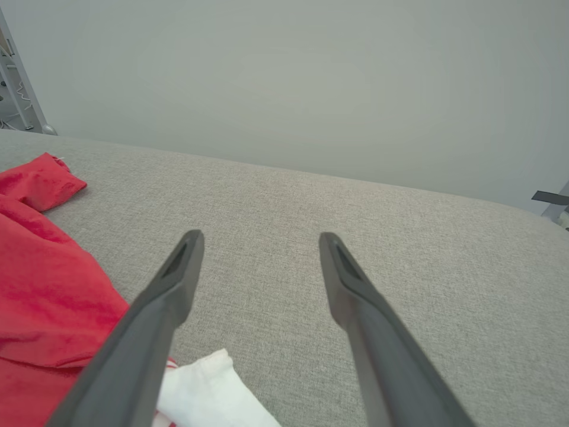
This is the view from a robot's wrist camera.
- Tell me which of point (x=439, y=265) and point (x=117, y=375) sits nearer to the lens. Tell me briefly.
- Point (x=117, y=375) is closer.
- Camera-to-point (x=480, y=96) range? Tell me briefly.
- Roughly 19.5 in from the viewpoint.
- Report the depth value at point (x=547, y=250). Tell me briefly.
- Approximately 13.3 in.
